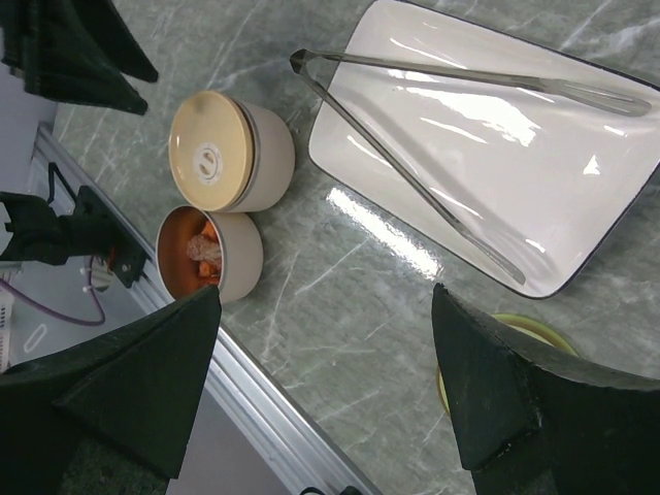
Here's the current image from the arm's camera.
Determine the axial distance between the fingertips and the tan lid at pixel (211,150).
24.2 centimeters
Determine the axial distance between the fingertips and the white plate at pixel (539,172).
14.9 centimeters
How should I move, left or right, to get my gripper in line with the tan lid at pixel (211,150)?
left
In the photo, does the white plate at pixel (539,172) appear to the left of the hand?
no
